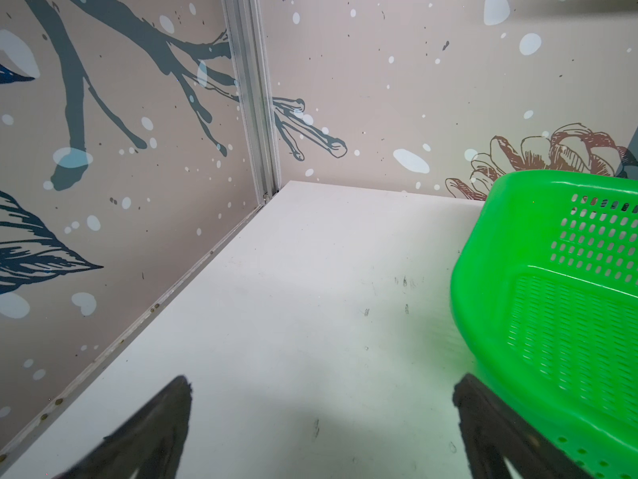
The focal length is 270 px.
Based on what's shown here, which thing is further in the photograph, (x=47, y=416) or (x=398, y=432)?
(x=47, y=416)

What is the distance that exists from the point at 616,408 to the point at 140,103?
0.494 m

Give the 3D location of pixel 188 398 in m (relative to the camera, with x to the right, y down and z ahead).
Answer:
(-0.046, 0.052, 0.095)

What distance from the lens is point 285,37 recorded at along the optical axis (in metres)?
0.422

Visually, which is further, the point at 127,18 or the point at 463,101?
the point at 463,101

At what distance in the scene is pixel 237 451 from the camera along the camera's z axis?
18.3 cm

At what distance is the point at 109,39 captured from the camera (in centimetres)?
26.4

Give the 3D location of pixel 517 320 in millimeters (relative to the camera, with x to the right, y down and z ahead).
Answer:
(184, 70, 248)

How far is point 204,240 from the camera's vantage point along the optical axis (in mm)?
429

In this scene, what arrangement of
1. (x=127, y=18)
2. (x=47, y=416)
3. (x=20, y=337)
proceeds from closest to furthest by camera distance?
(x=20, y=337), (x=47, y=416), (x=127, y=18)

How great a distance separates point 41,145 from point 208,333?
20.7 centimetres

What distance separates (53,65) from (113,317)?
0.776 ft

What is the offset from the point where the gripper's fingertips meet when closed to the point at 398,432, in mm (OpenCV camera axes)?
(54, 74, 91)

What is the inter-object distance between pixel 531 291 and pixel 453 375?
5.34 inches

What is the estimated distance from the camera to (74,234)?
262mm

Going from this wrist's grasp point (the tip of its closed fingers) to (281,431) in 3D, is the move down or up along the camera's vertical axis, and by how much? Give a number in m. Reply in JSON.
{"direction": "down", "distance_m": 0.076}

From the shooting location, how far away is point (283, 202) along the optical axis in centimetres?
46.1

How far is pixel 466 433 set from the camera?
89 mm

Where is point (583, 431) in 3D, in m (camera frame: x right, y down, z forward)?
(0.112, 0.076, 0.114)

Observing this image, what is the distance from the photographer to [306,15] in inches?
15.72

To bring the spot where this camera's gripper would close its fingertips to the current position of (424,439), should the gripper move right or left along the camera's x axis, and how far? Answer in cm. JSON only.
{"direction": "right", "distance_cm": 7.0}

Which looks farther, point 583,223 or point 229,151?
point 229,151

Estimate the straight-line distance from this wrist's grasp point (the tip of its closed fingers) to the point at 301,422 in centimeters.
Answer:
12.3

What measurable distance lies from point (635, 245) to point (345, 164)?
1.239ft

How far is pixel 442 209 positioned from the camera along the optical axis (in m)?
0.417

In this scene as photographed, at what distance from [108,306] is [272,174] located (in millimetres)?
337

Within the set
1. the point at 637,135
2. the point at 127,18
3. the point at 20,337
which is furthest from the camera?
the point at 637,135
